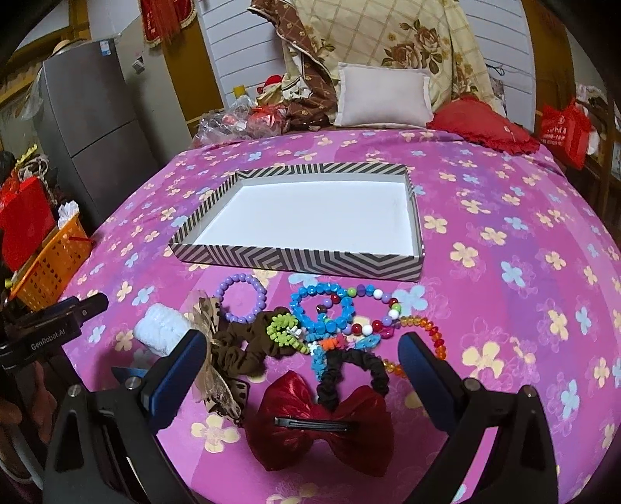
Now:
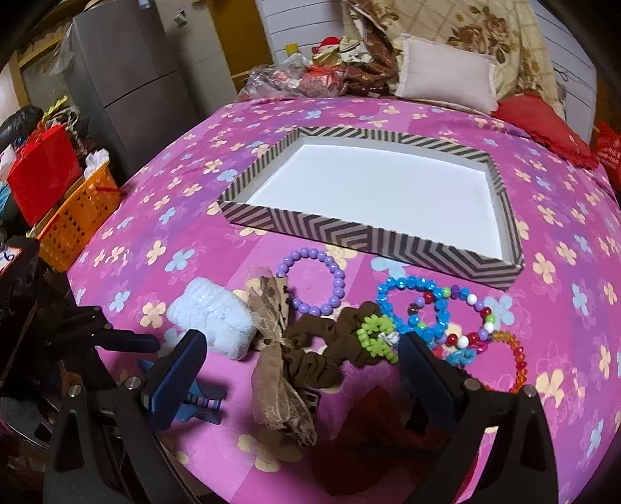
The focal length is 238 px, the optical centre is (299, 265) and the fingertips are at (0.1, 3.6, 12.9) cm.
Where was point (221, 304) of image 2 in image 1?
[170, 320]
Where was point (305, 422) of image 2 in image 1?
[226, 396]
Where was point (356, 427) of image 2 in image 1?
[272, 404]
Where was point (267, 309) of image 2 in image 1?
[203, 320]
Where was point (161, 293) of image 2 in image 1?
[130, 323]
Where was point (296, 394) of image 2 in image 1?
[220, 377]
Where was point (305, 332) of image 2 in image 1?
[231, 335]
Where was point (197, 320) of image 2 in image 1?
[153, 334]
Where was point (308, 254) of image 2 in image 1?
[238, 279]
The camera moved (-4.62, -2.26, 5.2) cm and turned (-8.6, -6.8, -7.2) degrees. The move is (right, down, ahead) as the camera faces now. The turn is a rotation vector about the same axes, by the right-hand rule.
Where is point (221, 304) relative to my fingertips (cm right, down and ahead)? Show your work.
Same point in image 1: (170, 320)
Lens distortion: too large to triangulate
Estimated depth ≈ 17.0 cm
Right of the camera ≈ -5.9 cm
Down from the camera ≈ 3.0 cm
Offset = (right, down, depth) - fingertips = (-5.9, 3.0, 17.0) - (0.1, 3.6, 12.9) = (-6.0, -0.6, 4.1) cm
Between the fingers? no
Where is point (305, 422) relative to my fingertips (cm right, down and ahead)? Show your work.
Same point in image 1: (226, 396)
Lens distortion: large, but it has little effect on this depth
Without the rotation = (226, 396) rotated by (8.6, 6.8, 7.2) degrees = (247, 342)
Disparity in y = 342 - 422 = -80 px
Pixels from centre = 342 - 265 = 77 px
Depth = (focal length · move down - pixels from centre · move ahead) / disparity = (238 · (-2.26) - 77 · 5.2) / (-80) = (-537.88 - 400.4) / (-80) = -938.28 / (-80) = 11.7 cm
Right of the camera ≈ 0.3 cm
Down from the camera ≈ 9.2 cm
Offset = (right, down, depth) - fingertips = (0.3, 9.2, 11.7) - (0.1, 3.6, 12.9) = (0.2, 5.6, -1.2) cm
Between the fingers? no
